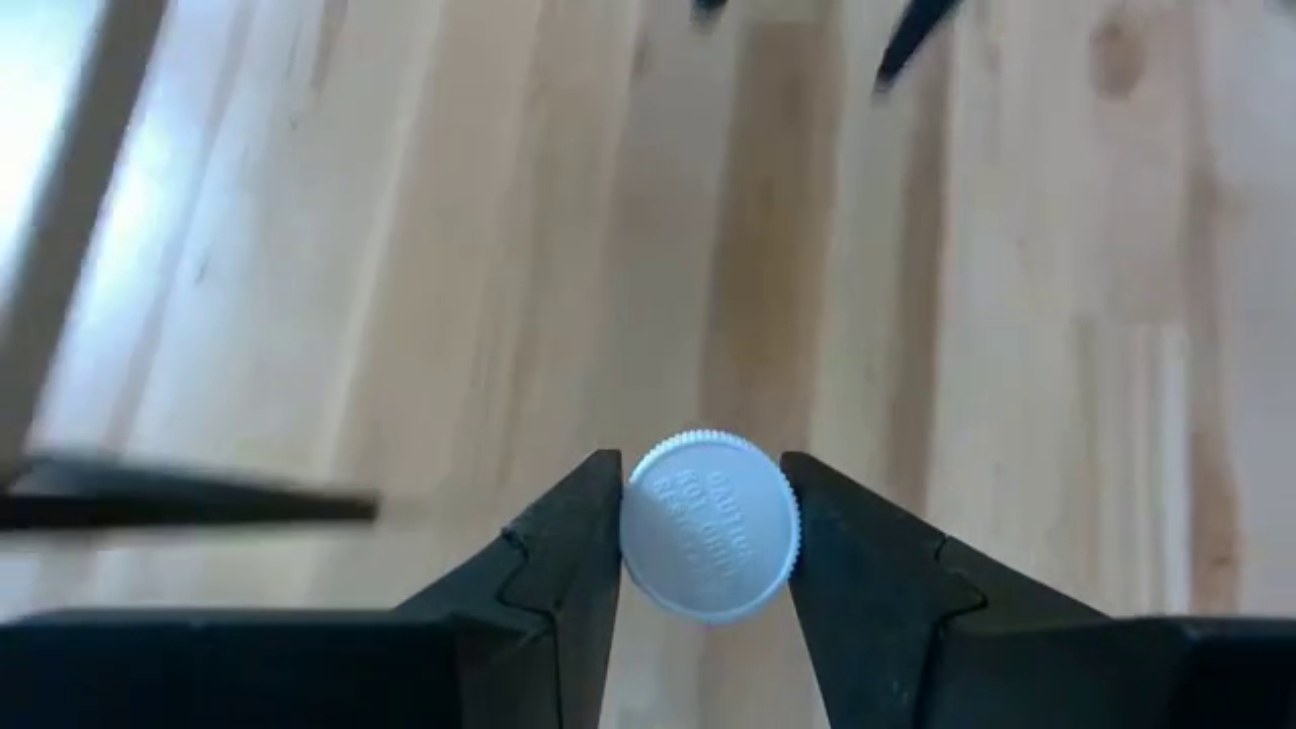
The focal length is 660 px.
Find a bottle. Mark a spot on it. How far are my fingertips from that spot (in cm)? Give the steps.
Where the fingertips would meet: at (713, 484), depth ≈ 11.0 cm
Bottle: at (707, 521), depth ≈ 9.2 cm
Forward = object depth − fingertip depth = 9.2 − 11.0 = -1.8 cm
Right of the fingertips ≈ -0.2 cm
Down from the fingertips ≈ 0.2 cm
Total distance = √(forward² + right² + down²) = √((-1.8)² + (-0.2)² + 0.2²) = 1.8 cm
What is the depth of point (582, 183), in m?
0.270
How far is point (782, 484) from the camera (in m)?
0.093
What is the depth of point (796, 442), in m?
0.241
